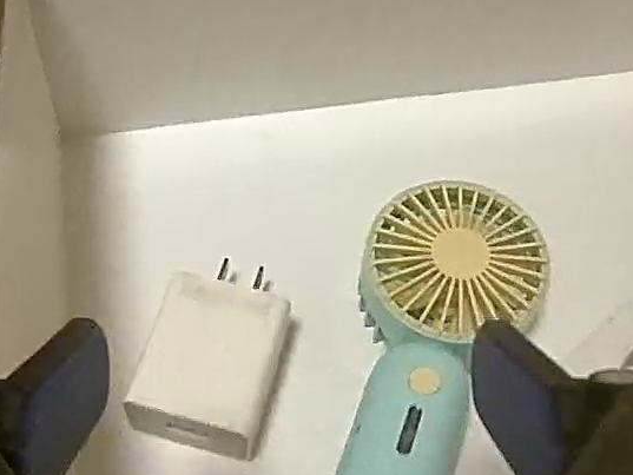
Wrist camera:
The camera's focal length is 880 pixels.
Query: Assuming the lens faces south, is the white plug charger west or east of the fan?
Result: east
Query: Working rightmost-first in the camera view, which should be grasped before the other, the fan or the white plug charger?
Result: the fan
Query: Reading the image line by line, starting at the top like a page of text, which of the fan or the white plug charger comes later?
Result: the white plug charger
